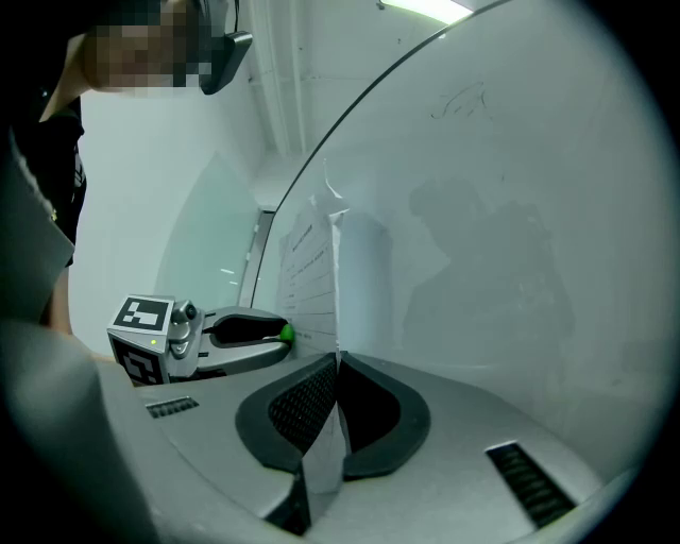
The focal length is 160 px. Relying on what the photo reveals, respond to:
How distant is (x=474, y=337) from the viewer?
0.061 metres

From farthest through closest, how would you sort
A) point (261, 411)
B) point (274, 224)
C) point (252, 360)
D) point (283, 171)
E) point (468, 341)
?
point (283, 171)
point (274, 224)
point (252, 360)
point (468, 341)
point (261, 411)

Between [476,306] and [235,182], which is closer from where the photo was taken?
[476,306]

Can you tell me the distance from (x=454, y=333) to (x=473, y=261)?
3.8 centimetres

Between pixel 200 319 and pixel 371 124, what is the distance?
319mm

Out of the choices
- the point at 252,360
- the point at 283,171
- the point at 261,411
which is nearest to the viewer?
the point at 261,411

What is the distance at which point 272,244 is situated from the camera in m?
0.495

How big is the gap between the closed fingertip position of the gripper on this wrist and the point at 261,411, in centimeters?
6.8

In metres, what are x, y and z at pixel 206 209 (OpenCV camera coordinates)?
(-1.048, -0.476, 0.992)

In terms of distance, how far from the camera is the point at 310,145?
1911 millimetres

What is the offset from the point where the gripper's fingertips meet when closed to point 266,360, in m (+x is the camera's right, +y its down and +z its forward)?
(-0.073, 0.044, 0.043)

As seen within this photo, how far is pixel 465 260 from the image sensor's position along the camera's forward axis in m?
0.072

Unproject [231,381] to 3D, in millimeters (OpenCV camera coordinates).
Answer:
(-49, 50, 54)

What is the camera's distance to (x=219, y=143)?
1.025m

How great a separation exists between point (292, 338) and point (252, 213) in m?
1.812

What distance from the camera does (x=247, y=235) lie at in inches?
60.67

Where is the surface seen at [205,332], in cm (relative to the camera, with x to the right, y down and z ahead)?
(-16.2, 7.4, 15.1)

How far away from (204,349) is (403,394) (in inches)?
7.48

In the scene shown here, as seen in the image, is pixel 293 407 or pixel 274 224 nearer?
pixel 293 407

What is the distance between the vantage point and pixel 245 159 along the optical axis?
1.491 metres

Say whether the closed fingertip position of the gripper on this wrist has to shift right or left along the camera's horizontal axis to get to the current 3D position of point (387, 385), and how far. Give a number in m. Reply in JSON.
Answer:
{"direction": "right", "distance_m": 0.029}

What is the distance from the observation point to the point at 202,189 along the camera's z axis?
0.911 metres

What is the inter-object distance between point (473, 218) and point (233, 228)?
170.2cm

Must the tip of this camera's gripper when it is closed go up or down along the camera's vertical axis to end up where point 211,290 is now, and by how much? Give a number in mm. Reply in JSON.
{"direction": "down", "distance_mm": 119}

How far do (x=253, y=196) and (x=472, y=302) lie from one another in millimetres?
1955

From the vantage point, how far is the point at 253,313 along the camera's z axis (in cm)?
19.2

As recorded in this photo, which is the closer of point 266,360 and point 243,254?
point 266,360
